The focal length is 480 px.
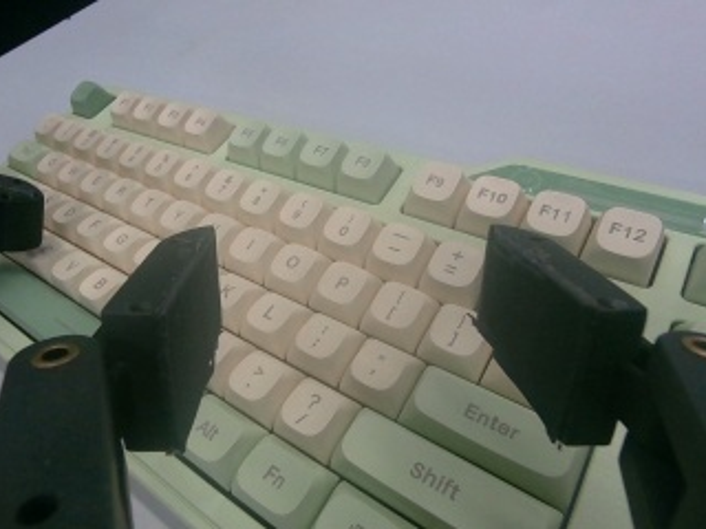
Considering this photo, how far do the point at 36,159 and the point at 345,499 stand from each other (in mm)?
220

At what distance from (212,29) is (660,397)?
39.9 cm

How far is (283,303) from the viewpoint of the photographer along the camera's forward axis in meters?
0.147

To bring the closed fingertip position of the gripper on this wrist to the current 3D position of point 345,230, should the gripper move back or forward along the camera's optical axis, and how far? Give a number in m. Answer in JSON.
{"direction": "forward", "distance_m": 0.045}

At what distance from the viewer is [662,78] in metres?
0.240

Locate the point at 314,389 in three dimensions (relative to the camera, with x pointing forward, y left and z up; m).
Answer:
(0.128, 0.011, -0.033)

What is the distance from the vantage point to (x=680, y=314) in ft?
0.417

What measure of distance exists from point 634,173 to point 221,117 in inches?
6.90

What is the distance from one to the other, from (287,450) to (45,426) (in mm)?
76

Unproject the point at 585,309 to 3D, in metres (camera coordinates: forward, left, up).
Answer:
(0.070, -0.033, -0.006)

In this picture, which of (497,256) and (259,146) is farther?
(259,146)

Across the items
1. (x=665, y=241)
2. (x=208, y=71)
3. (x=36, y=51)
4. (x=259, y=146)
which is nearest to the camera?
(x=665, y=241)

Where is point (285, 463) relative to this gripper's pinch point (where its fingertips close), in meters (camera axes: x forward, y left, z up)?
(0.004, 0.017, -0.043)

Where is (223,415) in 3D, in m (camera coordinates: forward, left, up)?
(0.128, 0.035, -0.041)

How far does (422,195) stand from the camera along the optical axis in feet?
0.522

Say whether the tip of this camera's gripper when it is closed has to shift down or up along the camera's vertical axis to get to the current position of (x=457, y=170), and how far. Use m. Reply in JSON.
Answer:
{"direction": "up", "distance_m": 0.037}

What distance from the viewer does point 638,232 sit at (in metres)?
0.134

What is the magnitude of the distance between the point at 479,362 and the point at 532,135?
14.2cm

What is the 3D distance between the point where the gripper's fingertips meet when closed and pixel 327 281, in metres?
0.037

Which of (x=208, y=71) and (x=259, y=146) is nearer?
(x=259, y=146)

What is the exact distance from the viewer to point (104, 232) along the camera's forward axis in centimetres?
18.2

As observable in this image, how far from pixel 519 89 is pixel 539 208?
5.29 inches

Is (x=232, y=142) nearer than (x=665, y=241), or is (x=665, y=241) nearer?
(x=665, y=241)

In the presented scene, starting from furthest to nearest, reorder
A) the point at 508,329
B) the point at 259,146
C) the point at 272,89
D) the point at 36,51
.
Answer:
the point at 36,51 > the point at 272,89 > the point at 259,146 > the point at 508,329

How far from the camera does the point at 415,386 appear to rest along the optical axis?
125 millimetres

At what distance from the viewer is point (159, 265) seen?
0.263ft

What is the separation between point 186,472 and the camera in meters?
0.124
